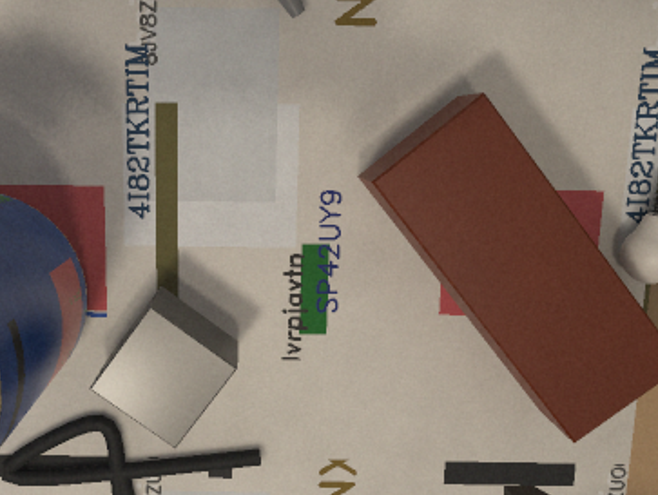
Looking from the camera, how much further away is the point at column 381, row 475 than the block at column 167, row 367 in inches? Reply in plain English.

Along the depth axis, the point at column 381, row 475 lies beyond the block at column 167, row 367 by 1.9 inches.

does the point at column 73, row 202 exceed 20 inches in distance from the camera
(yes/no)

no

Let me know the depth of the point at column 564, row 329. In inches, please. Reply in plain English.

Relative to the camera, the point at column 564, row 329 sits at a depth of 10.3 inches.

